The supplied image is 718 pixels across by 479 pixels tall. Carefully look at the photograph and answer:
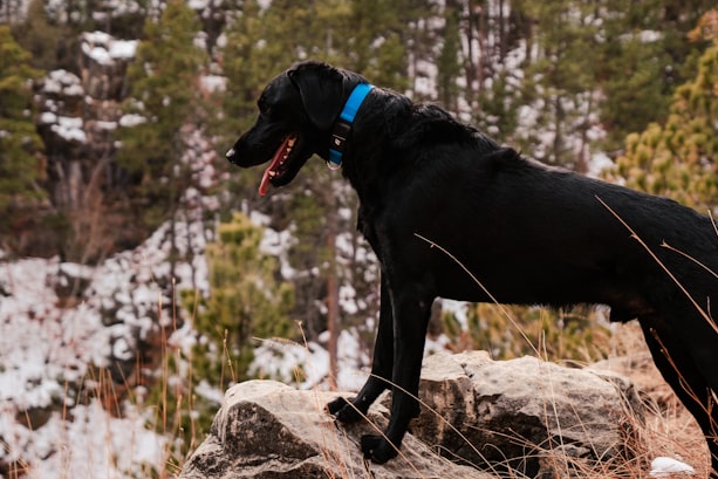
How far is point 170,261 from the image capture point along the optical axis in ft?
83.1

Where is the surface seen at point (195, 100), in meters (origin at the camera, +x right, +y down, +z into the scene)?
(-4.87, -4.15, 23.40)

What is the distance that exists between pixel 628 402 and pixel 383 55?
18.5 meters

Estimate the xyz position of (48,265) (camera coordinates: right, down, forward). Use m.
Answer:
(-10.03, 0.80, 25.98)

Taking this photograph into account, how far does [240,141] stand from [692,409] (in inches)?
73.0

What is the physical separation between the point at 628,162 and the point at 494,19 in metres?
24.7

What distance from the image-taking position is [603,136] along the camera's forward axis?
27.2 metres

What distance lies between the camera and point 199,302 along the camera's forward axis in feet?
39.4

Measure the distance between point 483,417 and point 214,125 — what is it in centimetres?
1985

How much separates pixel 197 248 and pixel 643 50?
1585cm

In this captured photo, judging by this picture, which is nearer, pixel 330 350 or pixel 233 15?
pixel 330 350

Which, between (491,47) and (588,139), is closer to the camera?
(588,139)

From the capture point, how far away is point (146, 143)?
2397 centimetres

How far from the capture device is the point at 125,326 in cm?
2443

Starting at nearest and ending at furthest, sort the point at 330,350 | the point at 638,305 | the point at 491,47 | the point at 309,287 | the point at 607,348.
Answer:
1. the point at 638,305
2. the point at 607,348
3. the point at 330,350
4. the point at 309,287
5. the point at 491,47

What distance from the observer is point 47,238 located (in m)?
26.5

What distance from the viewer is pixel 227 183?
23299mm

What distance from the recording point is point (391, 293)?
2.64 metres

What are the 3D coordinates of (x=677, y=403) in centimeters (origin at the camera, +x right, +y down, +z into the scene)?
(173, 88, 431)

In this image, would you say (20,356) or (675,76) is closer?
(20,356)

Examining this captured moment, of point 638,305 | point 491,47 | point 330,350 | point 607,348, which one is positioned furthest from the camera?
point 491,47

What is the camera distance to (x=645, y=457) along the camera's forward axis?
3078 millimetres

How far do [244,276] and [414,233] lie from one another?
9.88 meters
